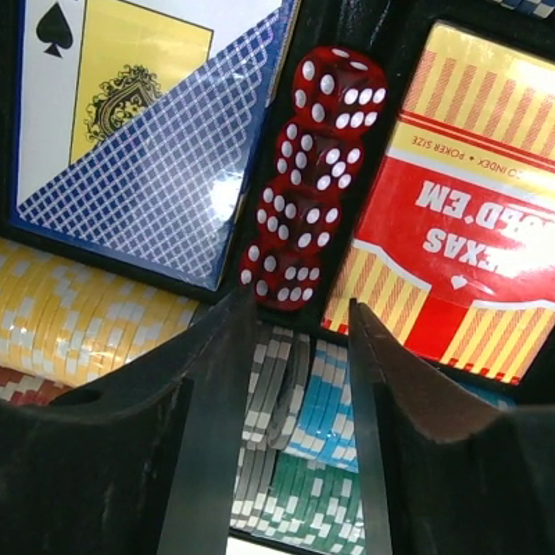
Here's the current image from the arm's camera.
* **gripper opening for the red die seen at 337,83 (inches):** 1
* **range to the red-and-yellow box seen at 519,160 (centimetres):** 14
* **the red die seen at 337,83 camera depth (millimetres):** 129
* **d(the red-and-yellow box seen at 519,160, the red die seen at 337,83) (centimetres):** 5
